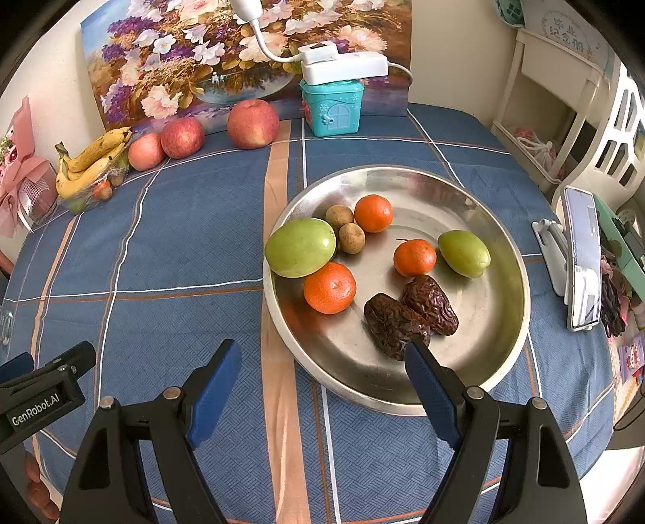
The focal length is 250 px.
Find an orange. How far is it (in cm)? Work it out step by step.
Pixel: (330, 288)
Endpoints: (308, 303), (352, 275)
Span in pixels = sqrt((352 - 308)**2 + (303 - 275)**2) = 52 px
Physical span ~ 3.8 cm
Depth = focal length * physical span / span in pixels = 250 * 3.8 / 52 = 18.3 cm
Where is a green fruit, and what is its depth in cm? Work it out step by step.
Pixel: (303, 244)
Endpoints: (266, 260), (334, 234)
Span in pixels = sqrt((334 - 266)**2 + (260 - 234)**2) = 73 px
Physical span ~ 5.0 cm
Depth = focal length * physical span / span in pixels = 250 * 5.0 / 73 = 17.1 cm
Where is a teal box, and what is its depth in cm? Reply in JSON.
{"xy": [332, 106], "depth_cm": 27.7}
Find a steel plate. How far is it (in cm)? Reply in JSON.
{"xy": [334, 348], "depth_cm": 17.7}
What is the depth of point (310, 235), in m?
0.157
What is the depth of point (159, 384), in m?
0.167
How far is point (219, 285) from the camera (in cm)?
21.0
